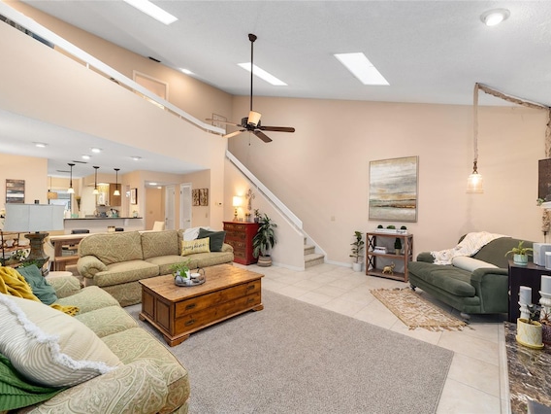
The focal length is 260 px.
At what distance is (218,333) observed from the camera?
287cm

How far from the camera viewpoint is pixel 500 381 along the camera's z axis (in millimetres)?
2019

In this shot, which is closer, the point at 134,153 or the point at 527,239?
the point at 527,239

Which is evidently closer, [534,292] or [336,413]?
[336,413]

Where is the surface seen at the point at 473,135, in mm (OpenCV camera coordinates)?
(3493, -1252, 4328)

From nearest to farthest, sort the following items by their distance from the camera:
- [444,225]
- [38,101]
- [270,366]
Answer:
[270,366]
[38,101]
[444,225]

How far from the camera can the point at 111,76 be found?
442cm

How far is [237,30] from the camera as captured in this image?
3.70 m

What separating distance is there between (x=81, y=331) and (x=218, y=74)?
6255 millimetres

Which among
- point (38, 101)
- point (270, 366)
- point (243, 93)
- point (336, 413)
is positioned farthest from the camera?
point (243, 93)

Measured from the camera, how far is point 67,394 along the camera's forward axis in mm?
1112

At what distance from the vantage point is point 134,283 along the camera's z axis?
372cm

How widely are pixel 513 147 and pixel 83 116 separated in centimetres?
679

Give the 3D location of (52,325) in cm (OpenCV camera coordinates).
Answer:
(-105, 56, 128)

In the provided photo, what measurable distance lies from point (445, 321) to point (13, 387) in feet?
12.5

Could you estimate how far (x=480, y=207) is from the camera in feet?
14.2

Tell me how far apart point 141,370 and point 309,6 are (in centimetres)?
334

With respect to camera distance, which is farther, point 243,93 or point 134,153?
point 243,93

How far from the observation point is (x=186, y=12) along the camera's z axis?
11.9ft

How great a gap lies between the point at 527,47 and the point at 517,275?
233 cm

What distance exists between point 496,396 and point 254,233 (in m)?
5.05

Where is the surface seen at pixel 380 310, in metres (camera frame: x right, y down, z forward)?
(1.46, 1.43, 3.47)

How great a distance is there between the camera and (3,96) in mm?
3131
